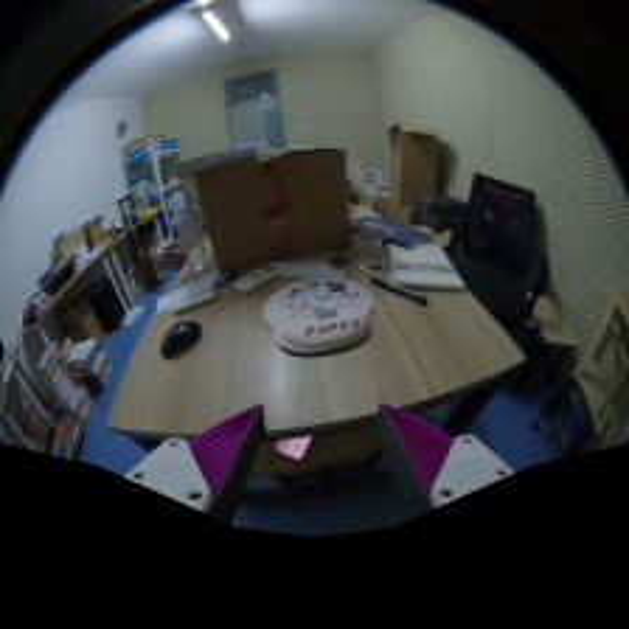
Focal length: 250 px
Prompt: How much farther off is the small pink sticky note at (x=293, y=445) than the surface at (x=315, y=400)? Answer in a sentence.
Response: It's 198 millimetres farther away.

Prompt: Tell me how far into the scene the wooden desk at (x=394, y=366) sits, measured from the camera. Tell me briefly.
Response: Roughly 368 millimetres.

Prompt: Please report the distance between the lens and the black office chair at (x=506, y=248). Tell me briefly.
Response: About 1034 millimetres.

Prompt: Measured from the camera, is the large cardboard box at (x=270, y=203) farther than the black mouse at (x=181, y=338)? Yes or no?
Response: yes

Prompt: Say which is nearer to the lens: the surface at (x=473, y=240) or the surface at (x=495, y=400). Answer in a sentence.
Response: The surface at (x=495, y=400) is closer.

